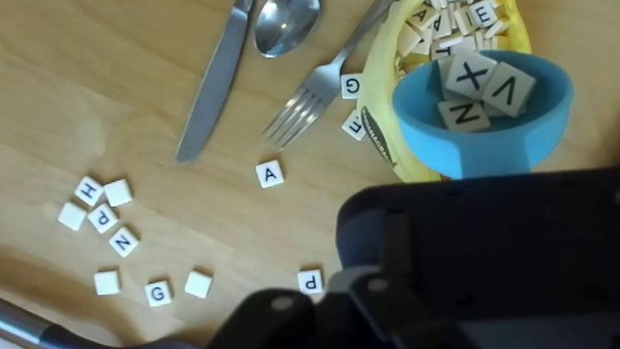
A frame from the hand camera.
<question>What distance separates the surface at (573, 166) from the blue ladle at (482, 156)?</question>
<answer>29.5 cm.</answer>
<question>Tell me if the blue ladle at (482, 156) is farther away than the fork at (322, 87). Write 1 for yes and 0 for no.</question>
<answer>0</answer>
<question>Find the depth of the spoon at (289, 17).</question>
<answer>47.1 cm.</answer>
